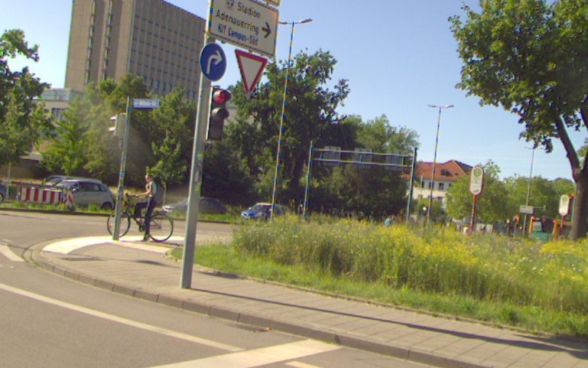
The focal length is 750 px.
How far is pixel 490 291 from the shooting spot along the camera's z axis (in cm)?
1339

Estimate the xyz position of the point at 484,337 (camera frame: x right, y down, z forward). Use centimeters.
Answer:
(267, 207, 1059)

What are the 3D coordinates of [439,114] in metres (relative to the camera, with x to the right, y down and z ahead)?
(14.20, -6.48, 74.73)

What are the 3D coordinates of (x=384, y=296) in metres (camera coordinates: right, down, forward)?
(1.55, 1.86, 12.92)

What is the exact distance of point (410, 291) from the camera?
541 inches

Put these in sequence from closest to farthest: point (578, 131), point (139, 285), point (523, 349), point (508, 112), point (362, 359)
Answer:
point (362, 359) → point (523, 349) → point (139, 285) → point (578, 131) → point (508, 112)

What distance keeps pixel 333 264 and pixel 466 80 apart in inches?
537

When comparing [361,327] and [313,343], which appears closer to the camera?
[313,343]

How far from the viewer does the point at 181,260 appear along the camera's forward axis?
15635mm

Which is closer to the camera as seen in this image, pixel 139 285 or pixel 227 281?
pixel 139 285

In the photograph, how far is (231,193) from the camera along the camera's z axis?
79.0 m

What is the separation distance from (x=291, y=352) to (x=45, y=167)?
68781 millimetres

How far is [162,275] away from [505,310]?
592 centimetres

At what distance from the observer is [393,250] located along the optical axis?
582 inches

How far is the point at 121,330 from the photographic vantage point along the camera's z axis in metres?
8.66

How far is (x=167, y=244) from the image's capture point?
19.4 m

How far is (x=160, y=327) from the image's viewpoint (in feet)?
29.8

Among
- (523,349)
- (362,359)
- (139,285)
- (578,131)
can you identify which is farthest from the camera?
(578,131)

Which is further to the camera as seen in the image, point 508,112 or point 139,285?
point 508,112

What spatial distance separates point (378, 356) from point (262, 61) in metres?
5.65

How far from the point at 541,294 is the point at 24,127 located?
1896 inches

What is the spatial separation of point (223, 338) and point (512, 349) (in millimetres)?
3889

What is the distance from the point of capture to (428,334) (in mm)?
10356
